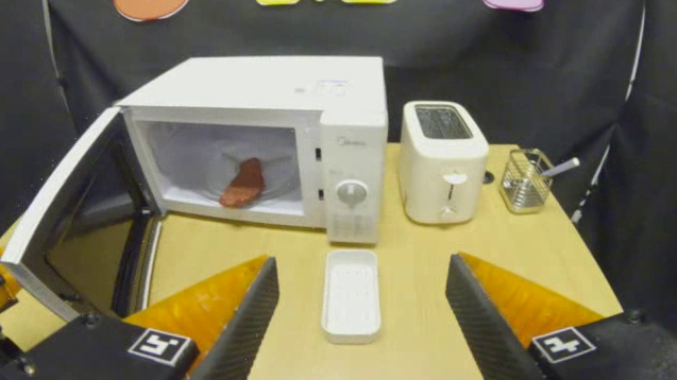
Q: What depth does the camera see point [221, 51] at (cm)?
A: approximately 81.5 cm
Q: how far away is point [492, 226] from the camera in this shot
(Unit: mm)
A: approximately 562 mm
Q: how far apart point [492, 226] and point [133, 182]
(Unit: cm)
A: approximately 62.4 cm
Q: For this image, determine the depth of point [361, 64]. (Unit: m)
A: approximately 0.594 m
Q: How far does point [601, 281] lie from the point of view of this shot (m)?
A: approximately 0.408 m
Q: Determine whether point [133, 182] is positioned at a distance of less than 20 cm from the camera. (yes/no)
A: no
